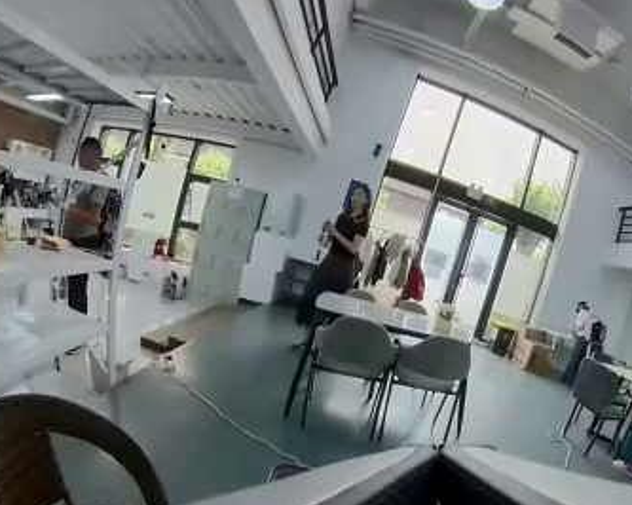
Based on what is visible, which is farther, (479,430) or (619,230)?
(619,230)

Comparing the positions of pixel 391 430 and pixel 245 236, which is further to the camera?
pixel 245 236

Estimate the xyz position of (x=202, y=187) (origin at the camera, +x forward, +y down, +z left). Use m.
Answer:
(5.384, -1.148, 2.012)

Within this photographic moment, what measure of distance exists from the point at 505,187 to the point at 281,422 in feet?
16.110

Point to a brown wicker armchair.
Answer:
[14, 481]

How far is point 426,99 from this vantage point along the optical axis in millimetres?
4640

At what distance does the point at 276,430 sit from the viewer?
1.552 meters

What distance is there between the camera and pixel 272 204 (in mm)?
4716

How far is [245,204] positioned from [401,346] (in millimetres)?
3588

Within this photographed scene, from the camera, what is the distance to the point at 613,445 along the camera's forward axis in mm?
1187

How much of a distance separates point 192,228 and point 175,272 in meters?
1.042

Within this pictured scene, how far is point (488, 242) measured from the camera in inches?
172.00

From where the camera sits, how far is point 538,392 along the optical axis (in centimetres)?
250.6

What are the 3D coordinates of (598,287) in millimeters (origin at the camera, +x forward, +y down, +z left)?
(3502, 451, -4998)

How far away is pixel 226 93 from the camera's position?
4046 mm

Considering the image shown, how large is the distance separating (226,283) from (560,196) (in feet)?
19.412

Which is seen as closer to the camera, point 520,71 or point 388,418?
point 388,418

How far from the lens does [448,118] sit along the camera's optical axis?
4551mm
